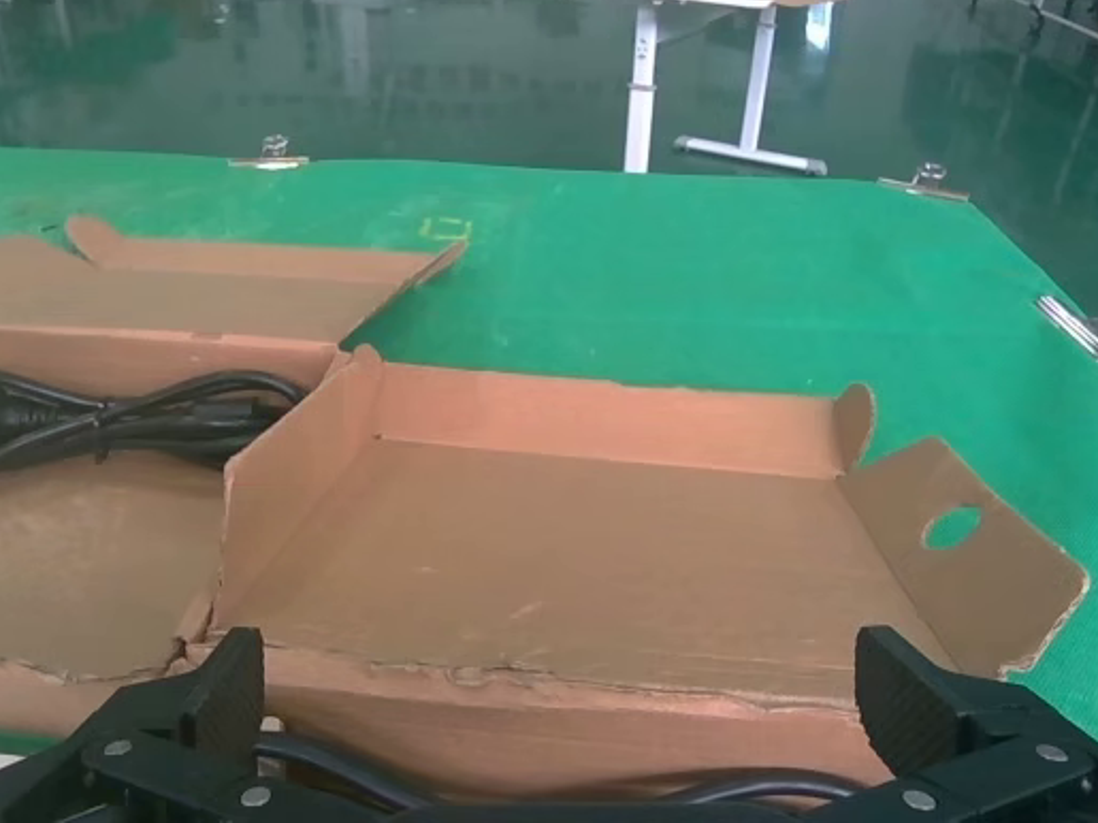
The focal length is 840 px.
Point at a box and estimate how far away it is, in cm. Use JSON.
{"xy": [519, 587], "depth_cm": 30.5}
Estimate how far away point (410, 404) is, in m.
0.429
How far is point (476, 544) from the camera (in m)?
0.330
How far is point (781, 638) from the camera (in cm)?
28.5
